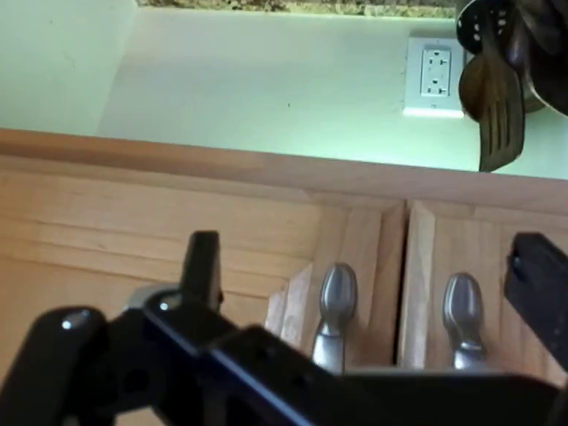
The spot at (437, 386) is it farther from camera than the spot at (281, 335)? Yes or no?
Answer:
no
nearer the camera? the spot at (501, 336) or the spot at (148, 163)
Answer:
the spot at (501, 336)
Could you work out the distance between the spot at (410, 214) and the spot at (346, 315)?
Answer:
approximately 0.062 m
So how much further back is the spot at (443, 57) than the spot at (346, 315), then?
Answer:
approximately 0.445 m
